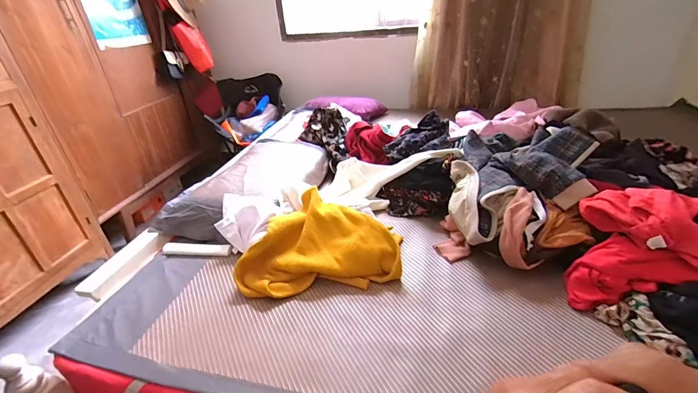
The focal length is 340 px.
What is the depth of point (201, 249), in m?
0.97
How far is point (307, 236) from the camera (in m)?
0.86
